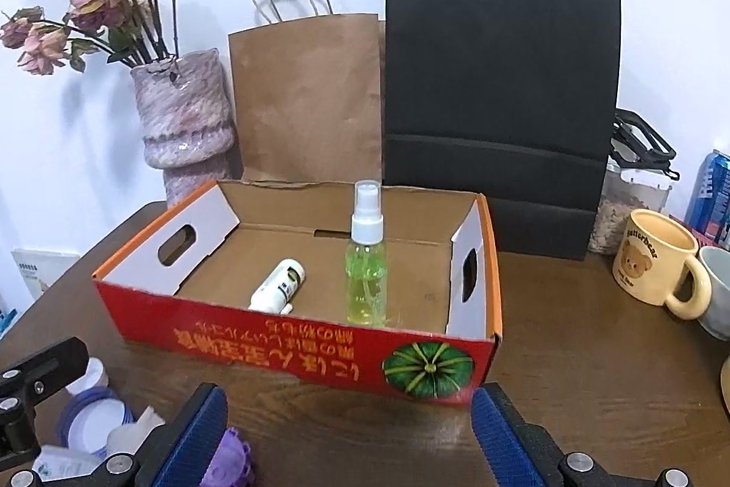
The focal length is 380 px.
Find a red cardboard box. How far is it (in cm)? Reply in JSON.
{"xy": [295, 341], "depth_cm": 24.4}
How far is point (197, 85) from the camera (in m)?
0.39
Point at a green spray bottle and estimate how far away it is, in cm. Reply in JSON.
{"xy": [366, 261], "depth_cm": 26.5}
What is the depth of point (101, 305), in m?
0.36
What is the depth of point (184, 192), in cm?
47.0
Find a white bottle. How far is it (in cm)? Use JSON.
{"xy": [279, 289], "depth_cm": 32.5}
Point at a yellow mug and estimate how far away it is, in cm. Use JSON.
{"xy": [656, 267], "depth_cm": 29.8}
